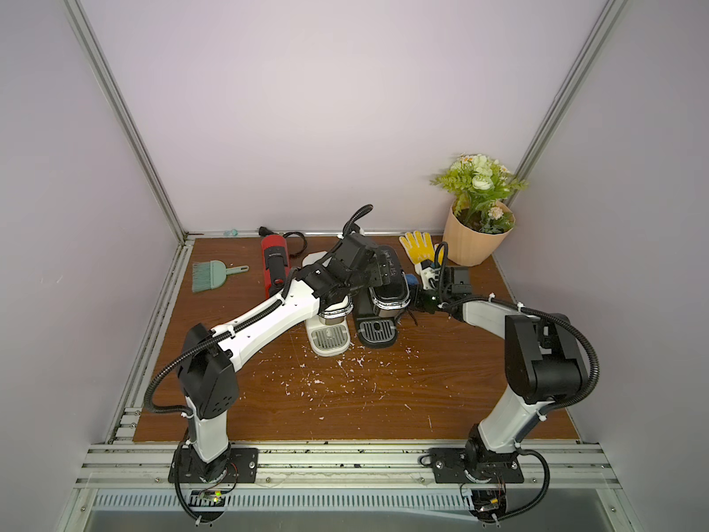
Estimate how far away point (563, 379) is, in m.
0.487
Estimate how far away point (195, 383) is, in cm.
49.0
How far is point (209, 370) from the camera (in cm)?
45.2
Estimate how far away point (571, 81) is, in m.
0.819
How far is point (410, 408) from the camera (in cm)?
83.2
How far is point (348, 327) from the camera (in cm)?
96.2
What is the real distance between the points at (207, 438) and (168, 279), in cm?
73.1
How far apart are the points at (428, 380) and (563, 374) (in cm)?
42.6
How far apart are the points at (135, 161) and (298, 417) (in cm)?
88.6
